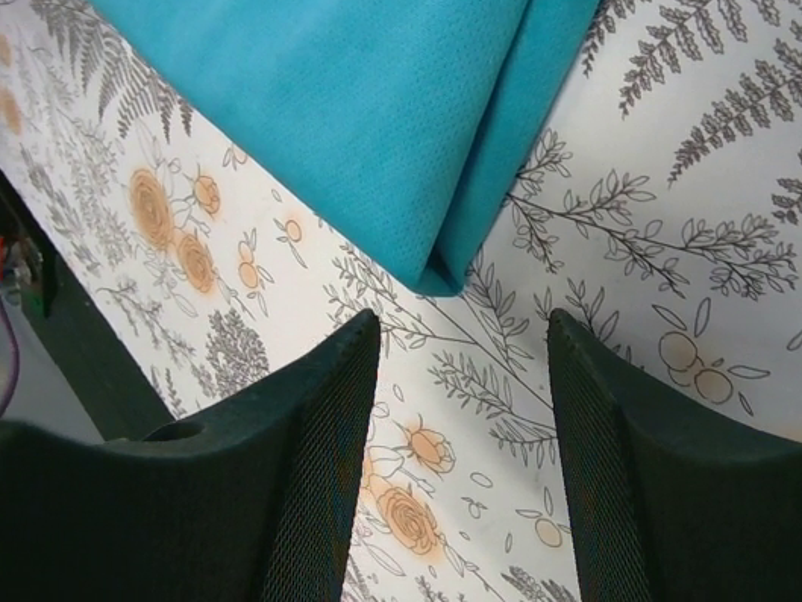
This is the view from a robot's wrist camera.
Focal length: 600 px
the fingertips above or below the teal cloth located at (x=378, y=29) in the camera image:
Below.
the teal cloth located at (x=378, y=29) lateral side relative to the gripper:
Left.
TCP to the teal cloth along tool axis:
1.9 inches.
